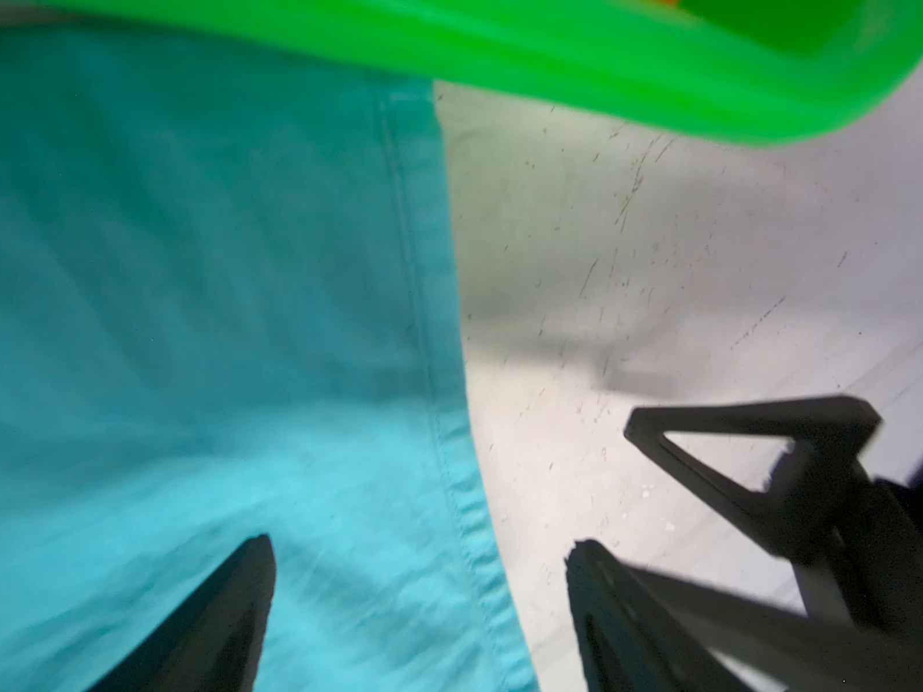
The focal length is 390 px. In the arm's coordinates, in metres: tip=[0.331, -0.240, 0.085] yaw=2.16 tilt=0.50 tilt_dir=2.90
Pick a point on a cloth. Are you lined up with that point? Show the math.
Cloth: at (172, 356)
Where the gripper would land: (371, 456)
Gap right in the picture: about -0.062 m
Gap up in the picture: about 0.042 m
Picture right, in the arm's axes = (cos(yaw), sin(yaw)) = (cos(2.16), sin(2.16)) = (-0.556, 0.831)
Picture up, in the arm's axes = (-sin(yaw), cos(yaw)) = (-0.831, -0.556)
Move = gap right * picture right + gap up * picture up = -0.062 * (-0.556, 0.831) + 0.042 * (-0.831, -0.556) = (0.000, -0.075) m
New position = tip + move = (0.331, -0.240) + (0.000, -0.075) = (0.331, -0.315) m
Length of the move = sqrt(0.000^2 + (-0.075)^2) = 0.075 m
Lined up (within 0.02 m)? 0.075 >= 0.02, so no
